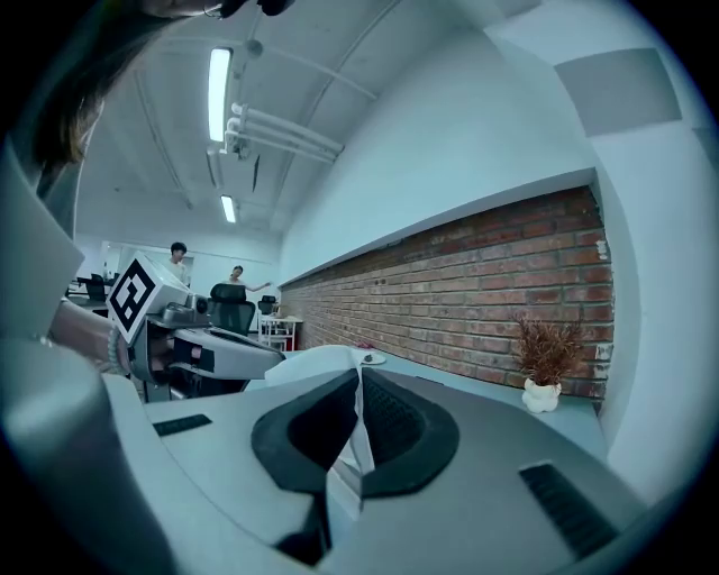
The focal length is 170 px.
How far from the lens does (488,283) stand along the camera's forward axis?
57.3cm

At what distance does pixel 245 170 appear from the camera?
1956 millimetres

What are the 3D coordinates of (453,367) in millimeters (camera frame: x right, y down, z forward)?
(390, 348, 640)

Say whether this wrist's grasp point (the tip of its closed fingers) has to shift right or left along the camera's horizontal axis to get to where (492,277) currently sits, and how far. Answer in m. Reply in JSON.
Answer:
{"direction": "right", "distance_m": 0.506}

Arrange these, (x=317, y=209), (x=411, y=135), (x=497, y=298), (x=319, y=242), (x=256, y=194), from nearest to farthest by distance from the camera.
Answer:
(x=497, y=298) → (x=411, y=135) → (x=319, y=242) → (x=317, y=209) → (x=256, y=194)

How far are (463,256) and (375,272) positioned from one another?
23.86 inches

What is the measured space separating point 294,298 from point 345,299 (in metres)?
2.019

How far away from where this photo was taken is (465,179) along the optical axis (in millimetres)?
537

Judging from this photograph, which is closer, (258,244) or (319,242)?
(319,242)

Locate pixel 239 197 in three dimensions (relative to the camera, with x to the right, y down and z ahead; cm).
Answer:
(-241.3, -176.9, 268.4)

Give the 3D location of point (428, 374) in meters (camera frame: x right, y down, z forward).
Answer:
(0.276, 0.367, 0.638)

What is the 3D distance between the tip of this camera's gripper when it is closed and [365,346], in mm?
1007

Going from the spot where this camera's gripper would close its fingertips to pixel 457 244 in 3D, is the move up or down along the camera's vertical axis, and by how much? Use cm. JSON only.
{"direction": "up", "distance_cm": 24.5}

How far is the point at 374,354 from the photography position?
0.850 m

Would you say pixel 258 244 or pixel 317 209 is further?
pixel 258 244

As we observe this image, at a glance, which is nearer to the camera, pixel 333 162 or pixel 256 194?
pixel 333 162

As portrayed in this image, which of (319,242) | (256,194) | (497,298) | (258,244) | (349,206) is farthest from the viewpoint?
(258,244)

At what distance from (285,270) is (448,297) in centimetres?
356.4

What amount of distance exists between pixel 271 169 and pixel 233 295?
94.67 inches

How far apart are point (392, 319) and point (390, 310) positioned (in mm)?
56

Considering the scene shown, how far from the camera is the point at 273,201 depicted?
3.364 meters

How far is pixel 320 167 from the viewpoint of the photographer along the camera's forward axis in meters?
2.347

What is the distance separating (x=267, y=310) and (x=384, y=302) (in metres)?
2.963

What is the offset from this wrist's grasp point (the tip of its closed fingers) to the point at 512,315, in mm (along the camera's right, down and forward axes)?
(540, 47, 376)

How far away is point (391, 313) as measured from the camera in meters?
0.996

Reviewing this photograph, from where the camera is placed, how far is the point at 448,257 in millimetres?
727

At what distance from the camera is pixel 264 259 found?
4.512 meters
